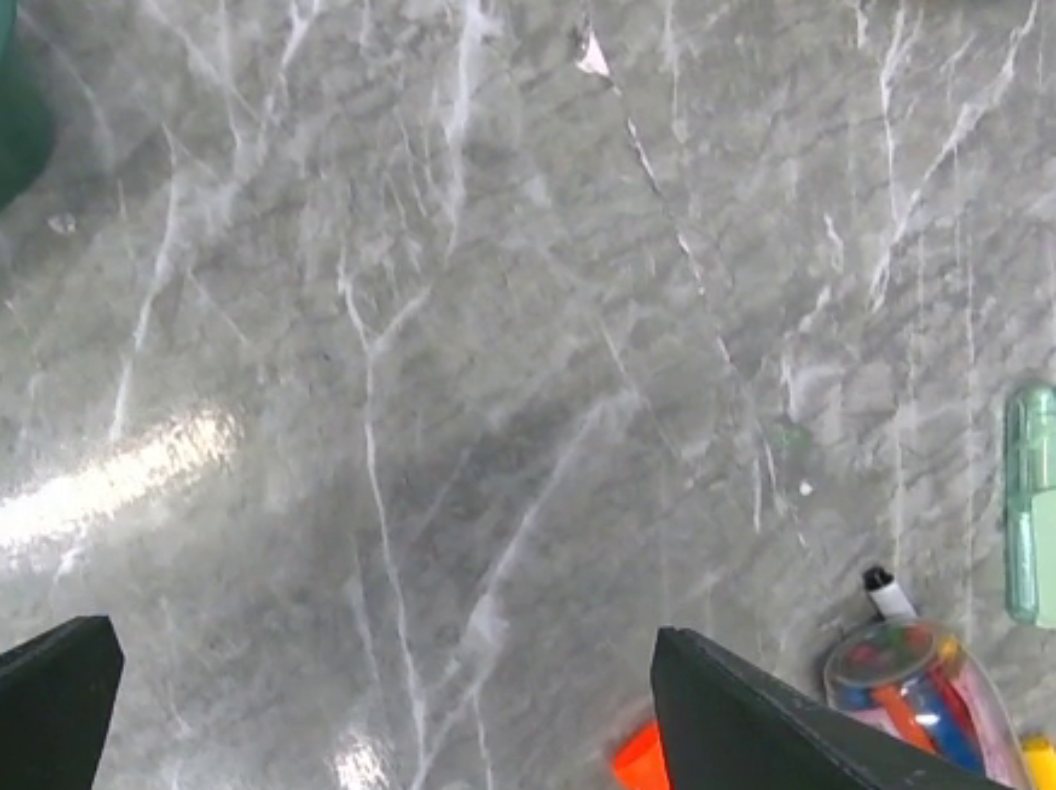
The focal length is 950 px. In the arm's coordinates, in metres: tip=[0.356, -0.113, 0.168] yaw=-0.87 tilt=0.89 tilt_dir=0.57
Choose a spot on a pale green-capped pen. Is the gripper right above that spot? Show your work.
Pale green-capped pen: pixel (1042, 431)
Where the gripper would land: (327, 588)
Offset right in the image ~ 0.248 m
Offset up in the image ~ 0.057 m
Image right, in the arm's axes = (cos(yaw), sin(yaw)) = (cos(-0.87), sin(-0.87)) = (0.645, -0.764)
Image up, in the arm's axes = (-sin(yaw), cos(yaw)) = (0.764, 0.645)
Move = offset right * image right + offset up * image up = 0.248 * (0.645, -0.764) + 0.057 * (0.764, 0.645) = (0.204, -0.153) m
Target = tip + move = (0.356, -0.113) + (0.204, -0.153) = (0.560, -0.266) m
Length of the move = sqrt(0.204**2 + (-0.153)**2) = 0.255 m
Lined up (within 0.02 m)? 0.255 >= 0.02, so no
